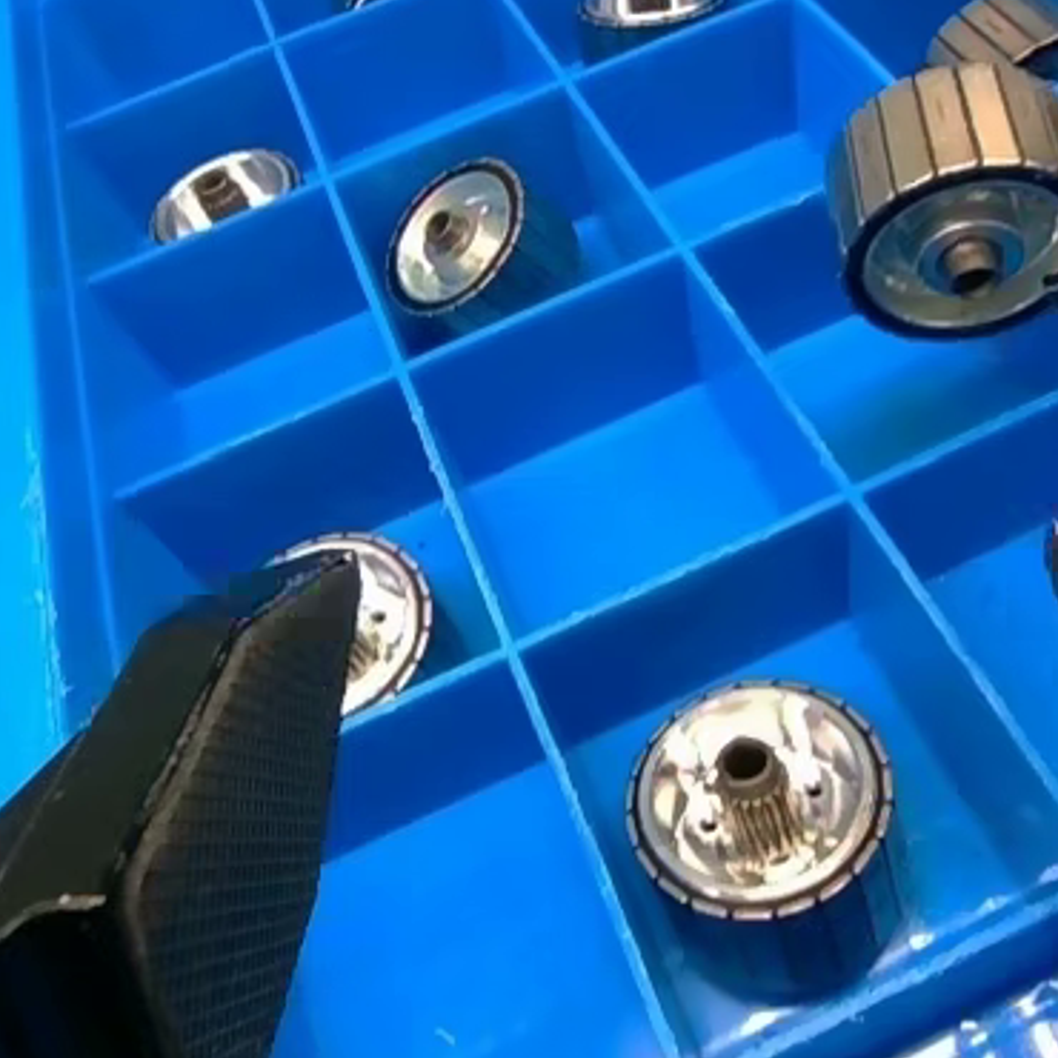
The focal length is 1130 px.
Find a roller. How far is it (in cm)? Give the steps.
Location: (762, 802)
Endpoints: (746, 681), (782, 999)
Size in the image = √((782 − 746)² + (999 − 681)²) = 320 px
True size ≈ 4.5 cm
Distance = focal length × true size ÷ size in the image = 1130 × 4.5 ÷ 320 = 15.9 cm
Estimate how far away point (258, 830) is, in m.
0.078
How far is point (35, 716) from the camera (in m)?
0.147
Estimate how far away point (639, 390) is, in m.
0.220
